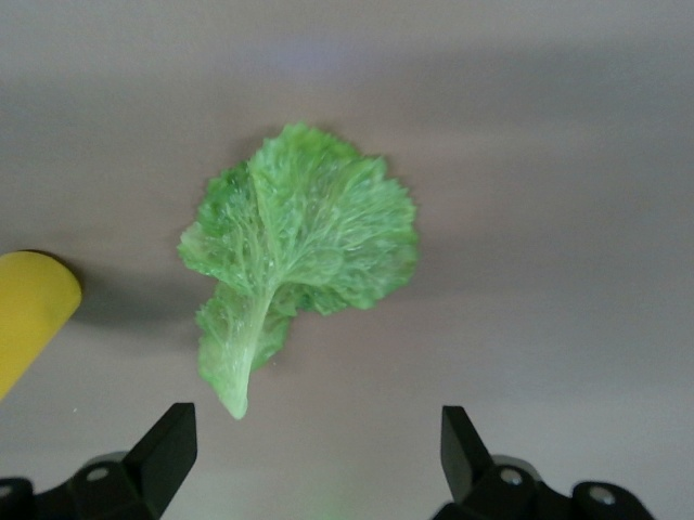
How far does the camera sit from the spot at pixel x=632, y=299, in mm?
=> ~270mm
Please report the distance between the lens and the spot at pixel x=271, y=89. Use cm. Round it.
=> ~19cm
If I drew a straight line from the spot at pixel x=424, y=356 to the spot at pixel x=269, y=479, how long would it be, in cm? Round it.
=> ~18cm
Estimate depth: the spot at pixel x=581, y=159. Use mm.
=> ~219mm
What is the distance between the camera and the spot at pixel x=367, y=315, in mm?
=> ~267mm
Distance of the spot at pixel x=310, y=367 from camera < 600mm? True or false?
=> True
